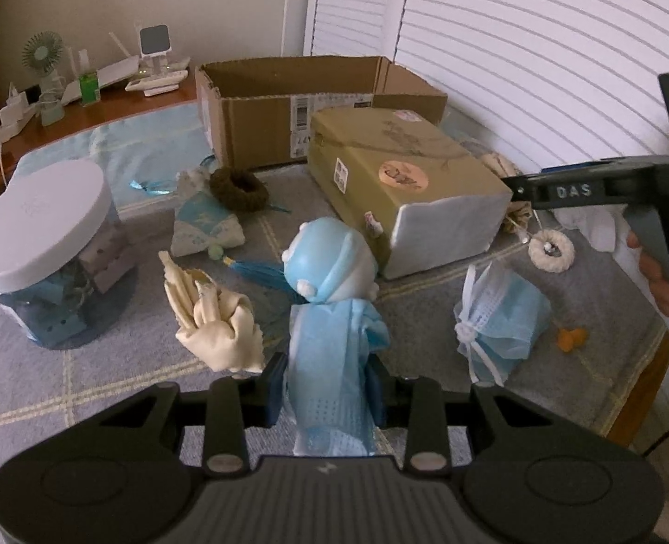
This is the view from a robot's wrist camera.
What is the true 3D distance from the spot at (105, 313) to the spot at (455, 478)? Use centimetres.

20.0

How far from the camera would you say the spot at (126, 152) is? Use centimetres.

29.6

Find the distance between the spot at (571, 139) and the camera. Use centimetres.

29.3

